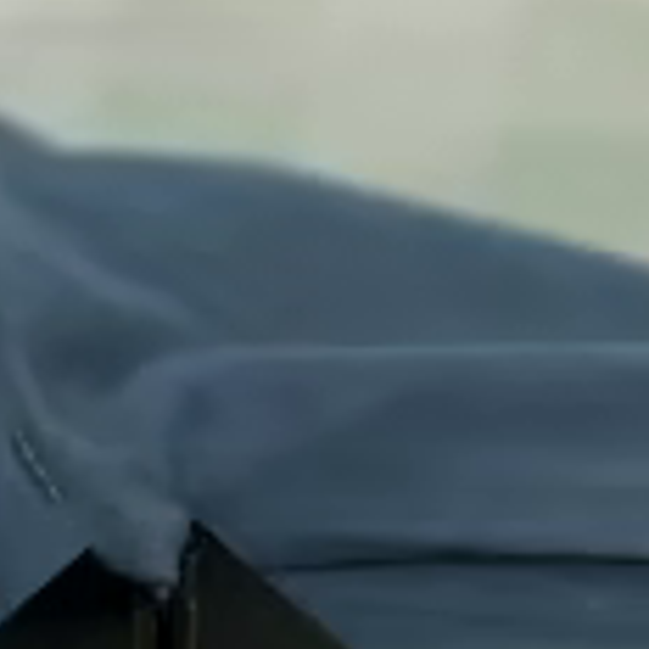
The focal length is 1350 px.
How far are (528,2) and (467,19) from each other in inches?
0.50

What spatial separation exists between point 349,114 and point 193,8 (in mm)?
36

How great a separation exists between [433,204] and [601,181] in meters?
0.037

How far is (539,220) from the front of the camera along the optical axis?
278 millimetres

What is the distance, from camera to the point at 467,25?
0.262 metres

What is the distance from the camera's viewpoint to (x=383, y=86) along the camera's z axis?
26.0cm

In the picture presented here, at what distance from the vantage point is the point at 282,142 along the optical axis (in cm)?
25.7

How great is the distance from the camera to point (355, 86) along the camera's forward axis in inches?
10.16

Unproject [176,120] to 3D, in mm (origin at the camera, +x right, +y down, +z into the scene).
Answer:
(-27, -38, 249)

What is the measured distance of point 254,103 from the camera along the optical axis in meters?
0.253

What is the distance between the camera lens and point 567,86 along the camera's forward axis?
273 mm

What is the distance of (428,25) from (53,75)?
7.2 centimetres

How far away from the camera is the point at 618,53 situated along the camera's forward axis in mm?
273

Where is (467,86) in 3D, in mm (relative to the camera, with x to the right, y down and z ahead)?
(28, -46, 268)

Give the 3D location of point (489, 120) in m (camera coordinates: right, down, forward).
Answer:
(0.032, -0.040, 0.271)

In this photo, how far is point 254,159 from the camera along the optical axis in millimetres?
256

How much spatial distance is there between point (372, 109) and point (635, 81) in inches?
2.16

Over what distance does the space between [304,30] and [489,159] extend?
0.047m
